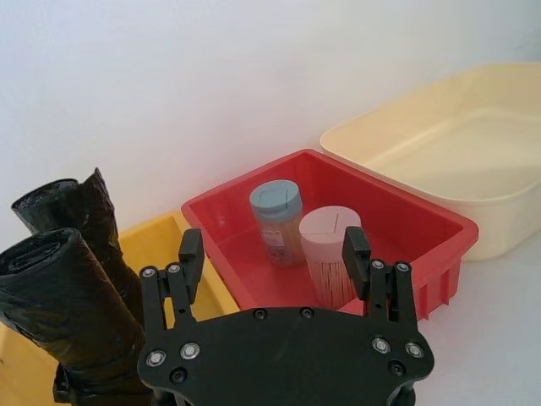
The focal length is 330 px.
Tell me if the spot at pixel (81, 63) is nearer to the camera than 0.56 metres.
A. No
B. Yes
B. Yes
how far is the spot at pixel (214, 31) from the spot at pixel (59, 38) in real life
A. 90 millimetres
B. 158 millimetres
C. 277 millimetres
B. 158 millimetres
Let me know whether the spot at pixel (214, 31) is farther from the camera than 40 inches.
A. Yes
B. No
B. No
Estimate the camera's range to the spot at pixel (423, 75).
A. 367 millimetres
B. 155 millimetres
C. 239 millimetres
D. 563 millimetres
D. 563 millimetres
